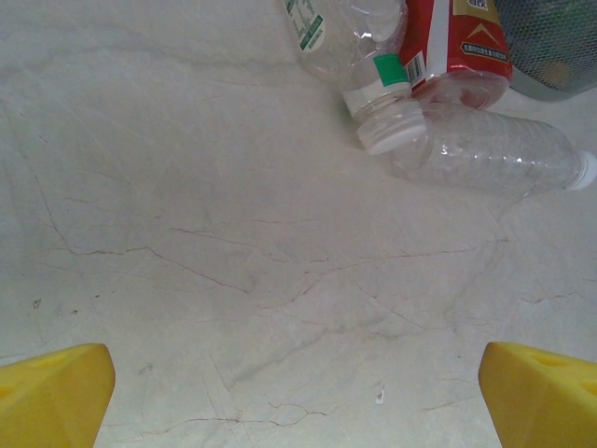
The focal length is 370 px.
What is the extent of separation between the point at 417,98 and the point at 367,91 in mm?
39

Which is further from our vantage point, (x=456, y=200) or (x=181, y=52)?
(x=456, y=200)

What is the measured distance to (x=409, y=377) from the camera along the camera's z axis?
232 millimetres

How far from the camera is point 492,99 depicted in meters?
0.247

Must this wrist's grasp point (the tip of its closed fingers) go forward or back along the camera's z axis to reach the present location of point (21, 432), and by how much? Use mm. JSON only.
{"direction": "back", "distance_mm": 29}

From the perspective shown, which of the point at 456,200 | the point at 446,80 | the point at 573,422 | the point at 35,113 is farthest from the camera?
the point at 456,200

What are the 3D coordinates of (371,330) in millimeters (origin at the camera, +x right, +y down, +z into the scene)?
(49, 66, 229)

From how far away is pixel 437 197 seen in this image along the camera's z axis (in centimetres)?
27.0

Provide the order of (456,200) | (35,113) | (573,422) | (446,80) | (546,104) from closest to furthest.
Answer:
(573,422)
(35,113)
(446,80)
(456,200)
(546,104)

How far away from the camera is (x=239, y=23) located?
9.47 inches

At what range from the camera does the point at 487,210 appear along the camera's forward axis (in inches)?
11.19

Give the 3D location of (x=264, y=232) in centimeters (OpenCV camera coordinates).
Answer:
(-1.7, 0.5, 21.8)

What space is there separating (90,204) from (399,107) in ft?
0.588

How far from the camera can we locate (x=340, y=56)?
221mm

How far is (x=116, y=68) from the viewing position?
0.207 metres

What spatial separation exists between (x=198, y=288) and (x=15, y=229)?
92 millimetres

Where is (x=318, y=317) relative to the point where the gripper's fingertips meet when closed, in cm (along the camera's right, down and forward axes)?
(1.4, 2.0, 12.6)

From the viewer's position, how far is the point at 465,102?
0.792 feet

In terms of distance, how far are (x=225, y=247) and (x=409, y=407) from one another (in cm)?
15.2

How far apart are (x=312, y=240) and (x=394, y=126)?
0.083 meters

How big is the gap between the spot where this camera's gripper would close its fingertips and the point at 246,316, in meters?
0.116

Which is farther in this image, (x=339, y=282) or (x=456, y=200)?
(x=456, y=200)

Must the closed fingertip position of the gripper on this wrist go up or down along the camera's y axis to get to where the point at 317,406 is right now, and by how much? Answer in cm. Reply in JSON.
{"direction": "down", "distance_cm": 6.8}

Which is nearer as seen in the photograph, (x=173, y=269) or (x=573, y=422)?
(x=573, y=422)

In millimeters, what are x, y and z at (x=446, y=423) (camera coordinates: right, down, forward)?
(99, 128, 234)

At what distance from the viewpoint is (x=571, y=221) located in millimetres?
317
